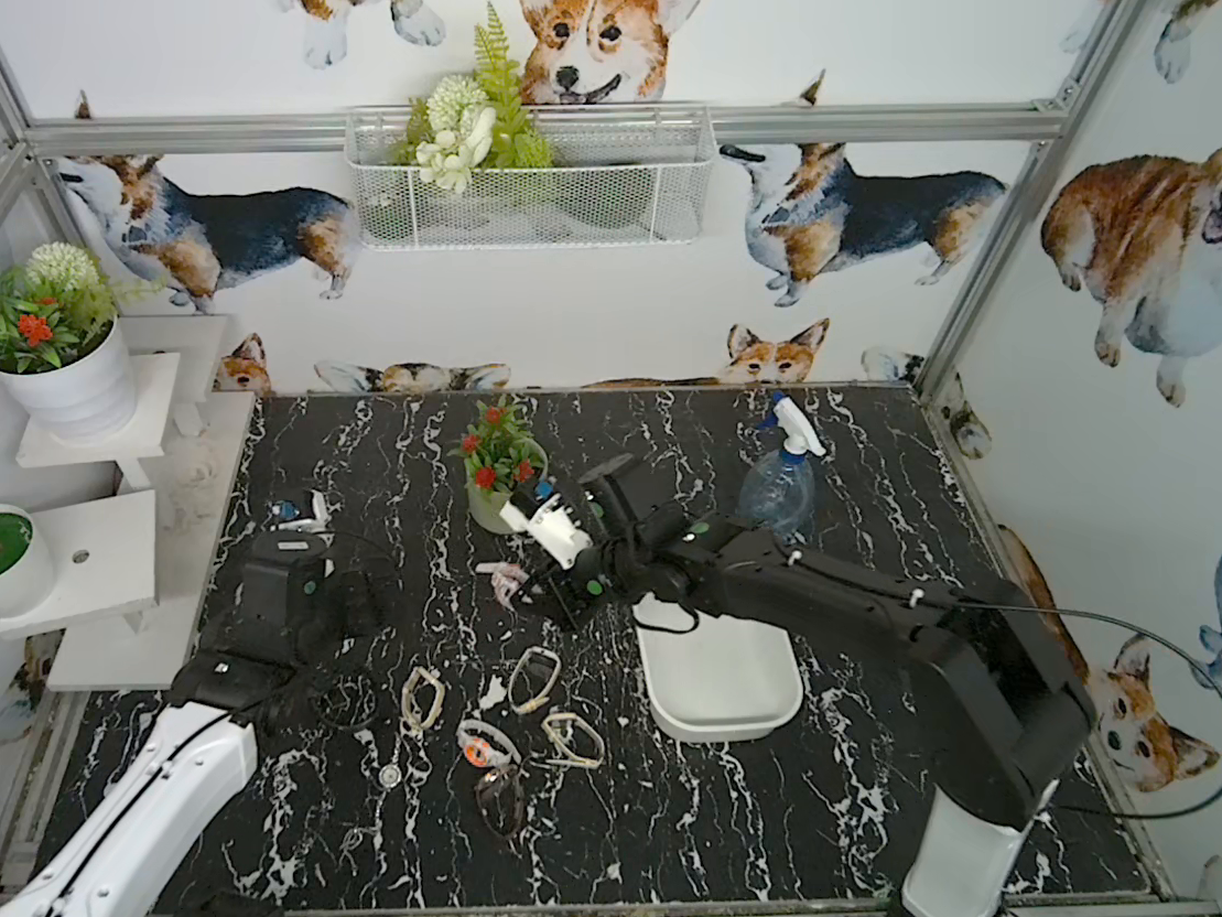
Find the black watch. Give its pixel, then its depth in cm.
(501, 793), 86.7 cm
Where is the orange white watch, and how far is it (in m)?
(483, 746), 0.868 m
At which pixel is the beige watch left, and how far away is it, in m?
(409, 712), 0.916 m
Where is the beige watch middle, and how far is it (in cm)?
(532, 678), 94.8 cm
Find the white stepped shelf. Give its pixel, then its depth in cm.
(106, 570), 86.0 cm
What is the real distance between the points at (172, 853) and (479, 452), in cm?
59.4
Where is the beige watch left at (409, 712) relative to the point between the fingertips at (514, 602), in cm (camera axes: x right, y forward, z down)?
-11.6, 3.5, 12.9
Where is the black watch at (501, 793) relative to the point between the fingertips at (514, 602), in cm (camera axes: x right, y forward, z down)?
-1.3, -1.3, 19.9
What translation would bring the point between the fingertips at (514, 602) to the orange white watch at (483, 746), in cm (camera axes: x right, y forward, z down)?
-3.3, -1.3, 15.0
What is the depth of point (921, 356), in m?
1.261
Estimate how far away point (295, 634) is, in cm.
62.9
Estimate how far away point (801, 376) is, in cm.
128.7
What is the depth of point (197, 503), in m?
1.096
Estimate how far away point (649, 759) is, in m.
0.889
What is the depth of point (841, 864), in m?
0.821
